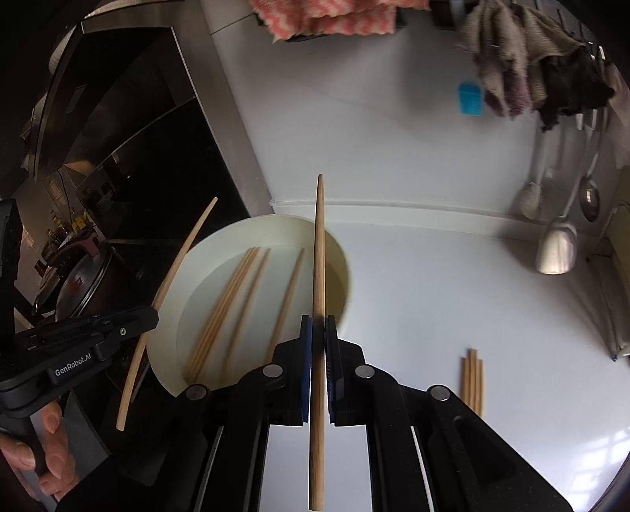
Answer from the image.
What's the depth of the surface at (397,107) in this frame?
Around 26.2 centimetres.

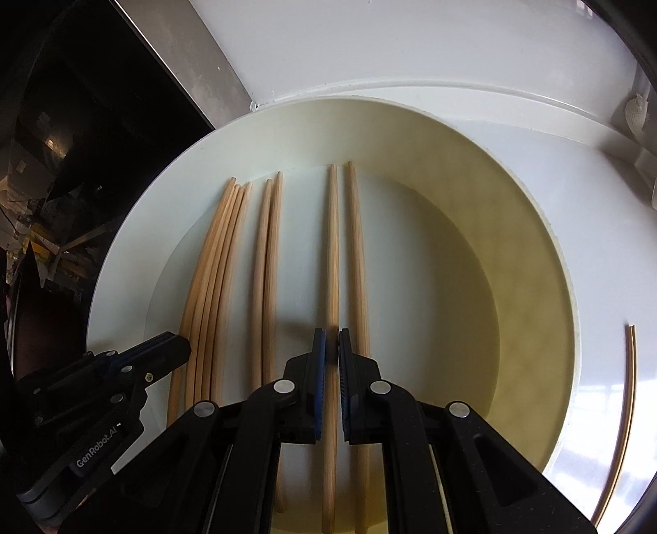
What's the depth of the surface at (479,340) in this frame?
Around 11.1 centimetres.

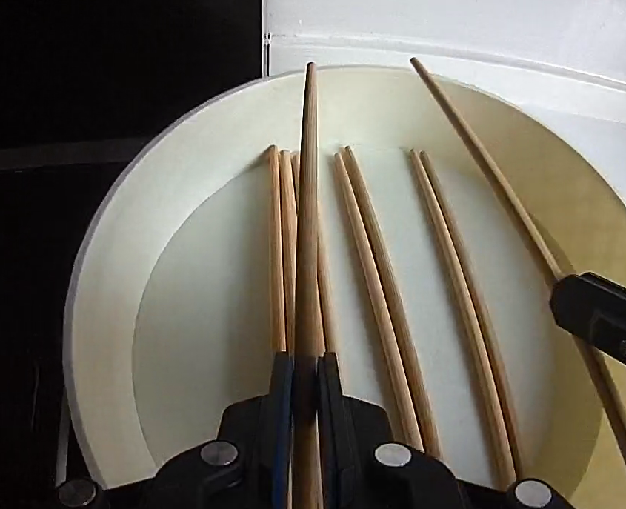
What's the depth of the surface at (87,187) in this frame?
Around 28.6 centimetres.

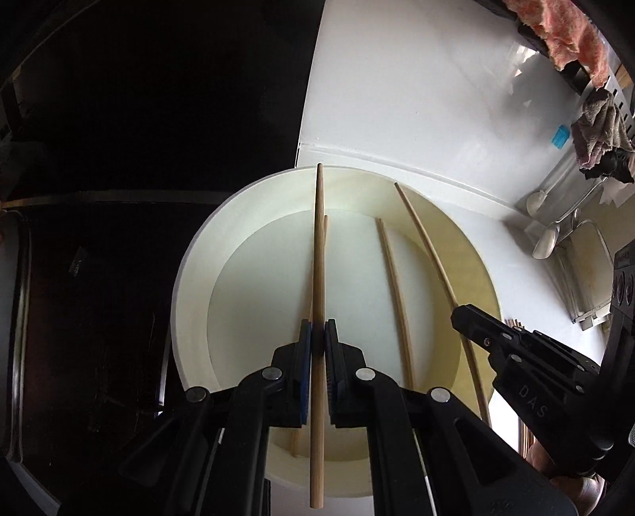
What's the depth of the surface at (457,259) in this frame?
Around 23.9 centimetres.

